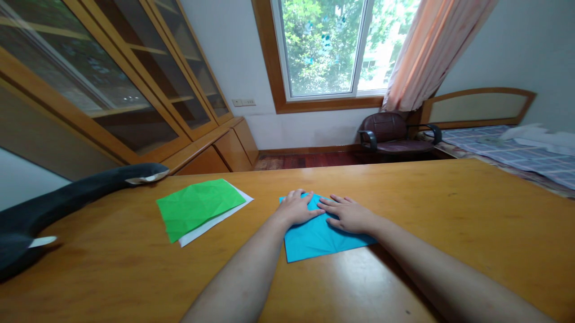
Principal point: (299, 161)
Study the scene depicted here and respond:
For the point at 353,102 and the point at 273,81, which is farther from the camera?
the point at 353,102

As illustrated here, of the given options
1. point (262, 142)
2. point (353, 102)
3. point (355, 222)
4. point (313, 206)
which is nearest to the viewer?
point (355, 222)

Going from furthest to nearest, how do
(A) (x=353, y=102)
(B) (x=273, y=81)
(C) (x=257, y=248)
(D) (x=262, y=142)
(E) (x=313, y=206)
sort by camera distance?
1. (D) (x=262, y=142)
2. (A) (x=353, y=102)
3. (B) (x=273, y=81)
4. (E) (x=313, y=206)
5. (C) (x=257, y=248)

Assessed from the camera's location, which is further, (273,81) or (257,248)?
(273,81)

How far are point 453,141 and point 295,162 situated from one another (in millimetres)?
1615

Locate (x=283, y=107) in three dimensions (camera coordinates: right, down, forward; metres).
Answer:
(-0.175, -0.792, 1.558)

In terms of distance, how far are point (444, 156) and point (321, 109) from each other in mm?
1367

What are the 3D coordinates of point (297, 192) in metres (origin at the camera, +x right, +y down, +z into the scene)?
(-0.006, 0.128, 0.431)

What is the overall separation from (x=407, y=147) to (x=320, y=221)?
1325 millimetres

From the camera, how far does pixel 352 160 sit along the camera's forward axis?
5.576ft

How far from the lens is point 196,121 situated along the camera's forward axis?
1.742 metres

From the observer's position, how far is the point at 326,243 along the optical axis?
0.321 m

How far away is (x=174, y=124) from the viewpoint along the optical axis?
0.809m

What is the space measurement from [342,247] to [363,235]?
0.202 ft

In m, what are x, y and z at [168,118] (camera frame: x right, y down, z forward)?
(-0.723, -0.319, 0.779)

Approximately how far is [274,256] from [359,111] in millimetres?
1801

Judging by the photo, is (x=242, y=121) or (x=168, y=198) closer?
(x=168, y=198)

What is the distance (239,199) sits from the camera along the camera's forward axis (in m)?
0.451

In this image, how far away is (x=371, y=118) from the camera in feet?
5.198

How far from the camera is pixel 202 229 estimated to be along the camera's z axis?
0.371 meters

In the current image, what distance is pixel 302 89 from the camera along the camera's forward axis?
4.727 meters

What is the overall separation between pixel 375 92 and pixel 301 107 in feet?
2.702

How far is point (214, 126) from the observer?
1.221 metres
